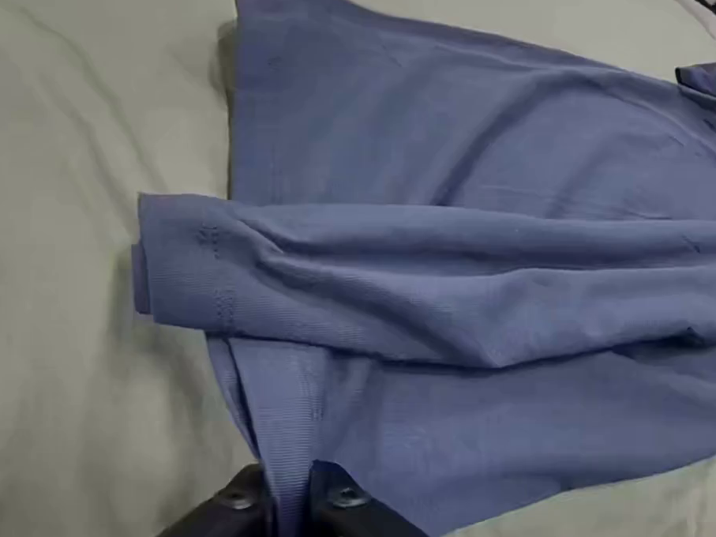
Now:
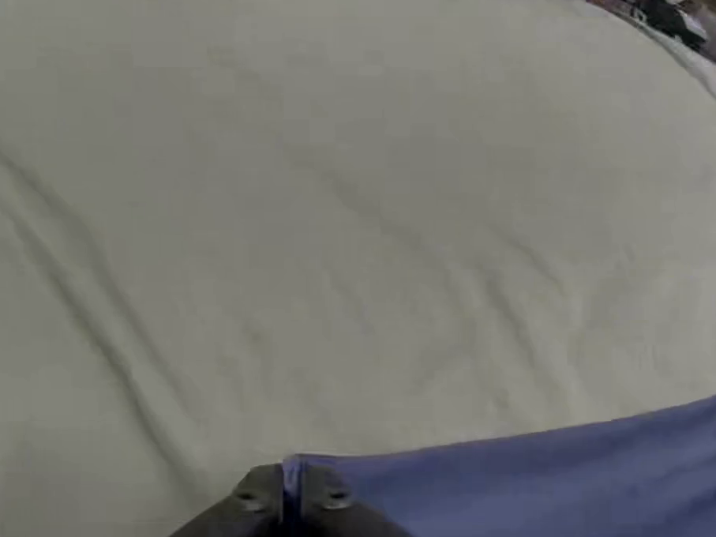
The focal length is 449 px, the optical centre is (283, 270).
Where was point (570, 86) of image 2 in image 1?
out of view
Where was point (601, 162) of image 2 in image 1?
[580, 49]
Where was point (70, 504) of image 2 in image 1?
[35, 249]
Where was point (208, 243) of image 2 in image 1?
[191, 58]
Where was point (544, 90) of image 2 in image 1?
out of view
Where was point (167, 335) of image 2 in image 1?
[146, 118]
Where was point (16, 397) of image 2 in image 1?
[2, 169]
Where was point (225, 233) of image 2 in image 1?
[207, 51]
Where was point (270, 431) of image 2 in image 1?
[231, 190]
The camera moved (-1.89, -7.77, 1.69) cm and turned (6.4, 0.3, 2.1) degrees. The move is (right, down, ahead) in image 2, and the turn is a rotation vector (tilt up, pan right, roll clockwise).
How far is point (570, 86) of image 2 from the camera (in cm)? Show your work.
Match in image 1: out of view, so can't triangulate
Depth ≈ 40.6 cm
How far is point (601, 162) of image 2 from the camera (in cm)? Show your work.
Match in image 1: (580, 49)
Lens distortion: too large to triangulate
Depth ≈ 32.1 cm
